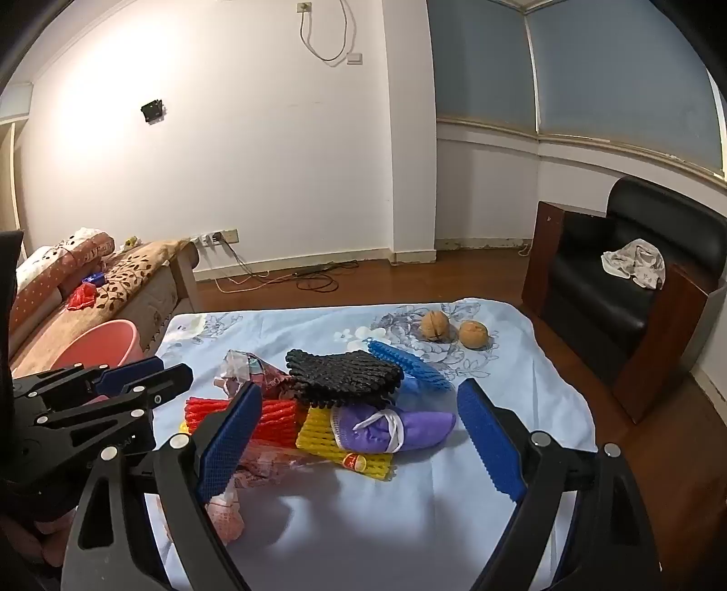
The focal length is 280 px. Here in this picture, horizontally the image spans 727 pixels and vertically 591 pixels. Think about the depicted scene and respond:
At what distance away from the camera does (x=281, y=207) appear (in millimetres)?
1610

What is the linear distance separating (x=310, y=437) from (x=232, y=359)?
0.281 ft

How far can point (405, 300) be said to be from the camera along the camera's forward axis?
1432 millimetres

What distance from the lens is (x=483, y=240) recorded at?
199.2 centimetres

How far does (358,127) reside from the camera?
1.418 metres

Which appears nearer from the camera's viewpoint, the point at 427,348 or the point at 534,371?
the point at 534,371

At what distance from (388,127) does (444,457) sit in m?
1.653

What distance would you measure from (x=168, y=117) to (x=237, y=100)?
0.497 metres

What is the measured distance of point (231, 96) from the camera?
1184 mm

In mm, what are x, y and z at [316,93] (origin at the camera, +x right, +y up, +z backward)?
(-262, 1260, -1273)

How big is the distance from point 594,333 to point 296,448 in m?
1.097

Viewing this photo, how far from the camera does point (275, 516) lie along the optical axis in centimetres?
16.5

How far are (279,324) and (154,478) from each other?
32.9 centimetres

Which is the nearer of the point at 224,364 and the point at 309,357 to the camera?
the point at 224,364

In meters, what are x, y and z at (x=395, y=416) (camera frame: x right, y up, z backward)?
(0.026, -0.082, -0.200)

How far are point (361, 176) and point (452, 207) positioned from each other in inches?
27.79

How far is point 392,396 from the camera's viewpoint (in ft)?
0.802

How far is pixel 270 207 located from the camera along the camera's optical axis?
1.600m

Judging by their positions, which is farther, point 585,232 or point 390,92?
point 390,92

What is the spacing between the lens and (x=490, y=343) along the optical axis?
0.322m

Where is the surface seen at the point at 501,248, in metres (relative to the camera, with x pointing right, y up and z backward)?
(1.120, 0.479, -2.012)

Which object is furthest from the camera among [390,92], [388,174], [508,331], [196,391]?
[388,174]

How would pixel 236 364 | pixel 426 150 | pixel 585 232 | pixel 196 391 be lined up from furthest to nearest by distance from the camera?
pixel 426 150, pixel 585 232, pixel 196 391, pixel 236 364
